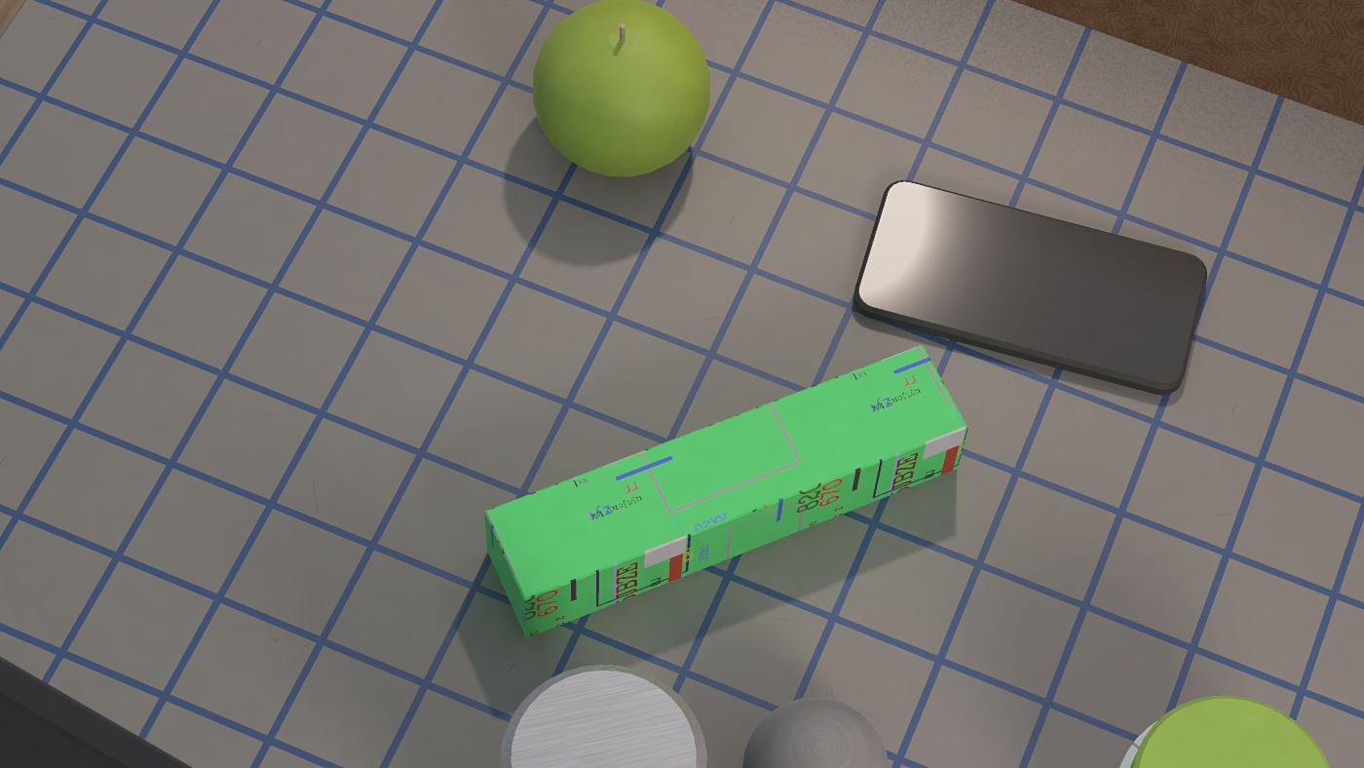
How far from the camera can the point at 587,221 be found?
3.971 feet

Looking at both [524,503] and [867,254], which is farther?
[867,254]

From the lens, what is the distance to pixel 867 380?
3.714ft

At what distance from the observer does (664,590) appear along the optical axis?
112.7 centimetres

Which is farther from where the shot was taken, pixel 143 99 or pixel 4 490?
pixel 143 99

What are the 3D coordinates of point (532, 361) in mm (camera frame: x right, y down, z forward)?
(-64, -10, 1176)

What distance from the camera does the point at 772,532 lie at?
3.707 feet

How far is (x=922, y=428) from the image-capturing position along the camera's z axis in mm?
1122

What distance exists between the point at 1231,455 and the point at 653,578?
0.254 m

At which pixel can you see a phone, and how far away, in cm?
[1032,287], 119.2 cm

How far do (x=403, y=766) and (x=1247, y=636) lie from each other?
1.140 feet

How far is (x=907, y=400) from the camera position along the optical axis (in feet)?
3.702

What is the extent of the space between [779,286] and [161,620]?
301 mm

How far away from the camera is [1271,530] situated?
1148 millimetres

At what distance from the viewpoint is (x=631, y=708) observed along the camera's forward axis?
38.76 inches

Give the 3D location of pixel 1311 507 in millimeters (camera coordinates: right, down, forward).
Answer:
(265, 52, 1154)

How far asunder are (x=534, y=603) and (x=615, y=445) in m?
0.098
